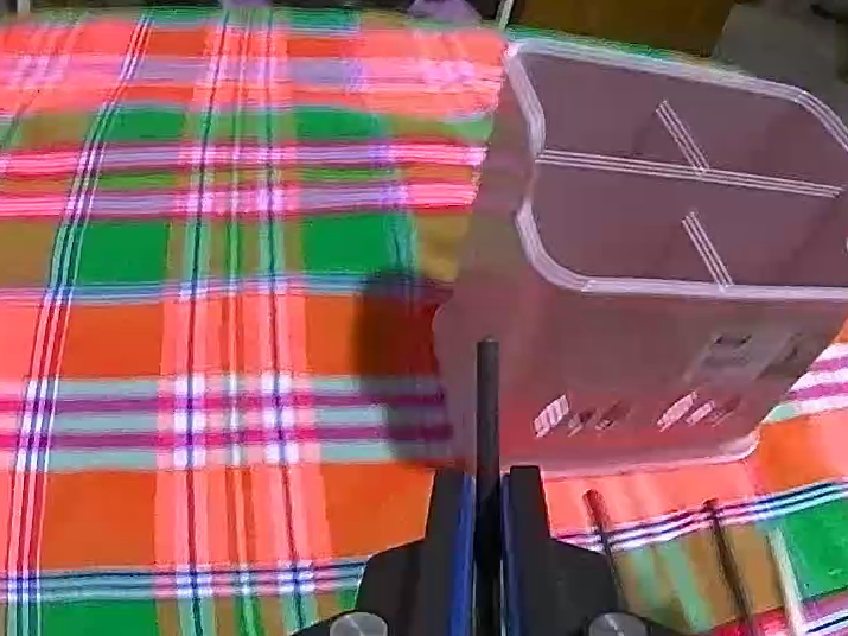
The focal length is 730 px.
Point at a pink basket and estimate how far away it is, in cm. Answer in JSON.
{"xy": [662, 258], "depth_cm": 28.0}
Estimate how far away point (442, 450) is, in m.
0.29
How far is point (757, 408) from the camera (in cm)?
30.7
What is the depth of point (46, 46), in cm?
44.3
